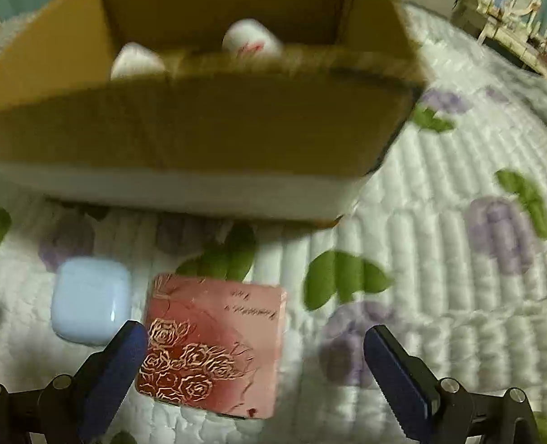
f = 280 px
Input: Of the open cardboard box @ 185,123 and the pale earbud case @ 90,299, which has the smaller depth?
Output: the open cardboard box
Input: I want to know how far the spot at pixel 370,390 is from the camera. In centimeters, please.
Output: about 10.4 centimeters
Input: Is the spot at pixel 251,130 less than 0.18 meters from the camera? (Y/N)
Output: Y
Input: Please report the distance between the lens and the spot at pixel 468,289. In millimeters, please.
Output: about 110 millimeters
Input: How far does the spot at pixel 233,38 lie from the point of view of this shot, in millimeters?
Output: about 171 millimeters
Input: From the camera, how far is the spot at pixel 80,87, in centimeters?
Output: about 5.9 centimeters
